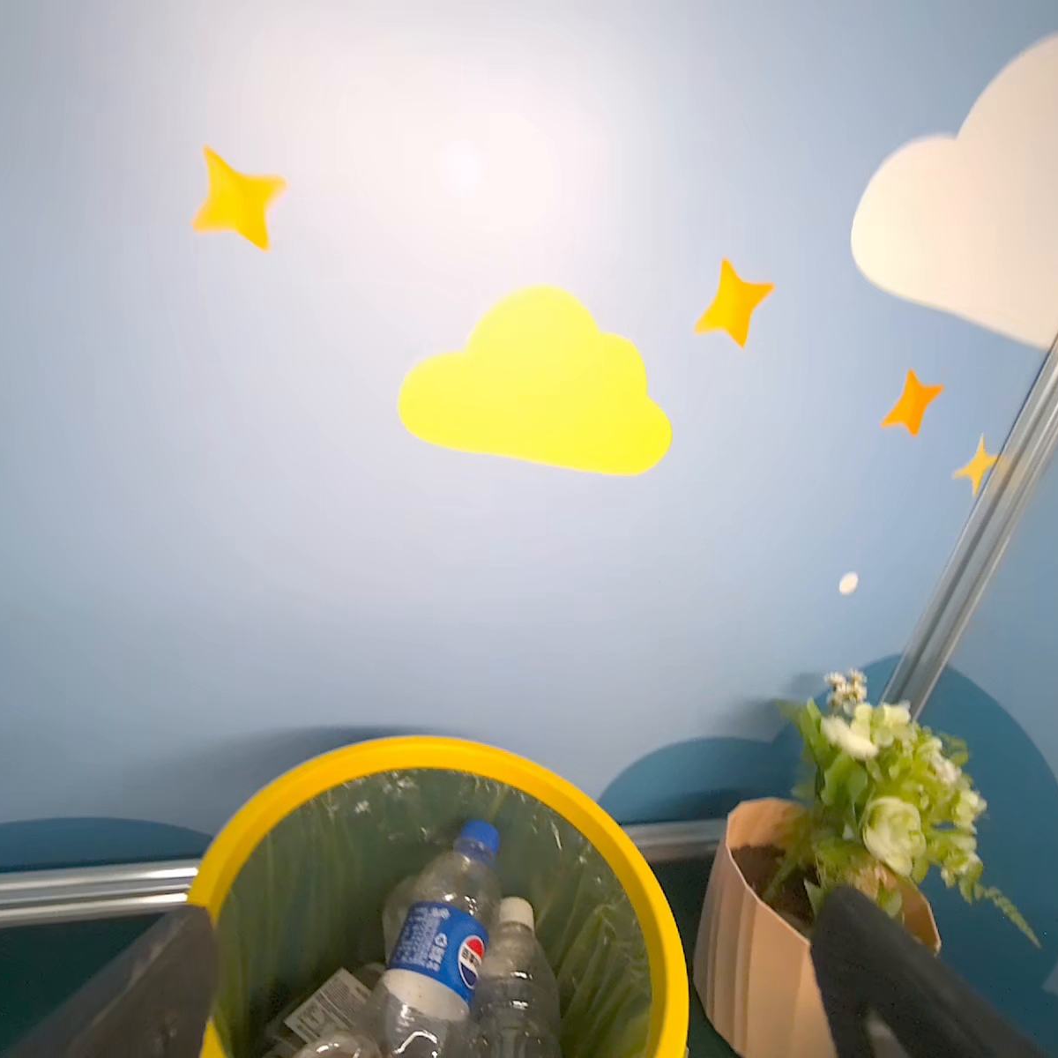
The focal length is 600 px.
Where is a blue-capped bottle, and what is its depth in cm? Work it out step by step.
Location: (420, 1001)
Endpoints: (401, 931), (486, 950)
Size in the image = √((486 - 401)² + (950 - 931)²) = 87 px
Real size ≈ 5.3 cm
Depth = focal length × real size / size in the image = 600 × 5.3 / 87 = 36.6 cm
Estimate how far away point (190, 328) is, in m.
0.393
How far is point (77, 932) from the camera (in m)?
0.555
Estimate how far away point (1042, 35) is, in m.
0.480
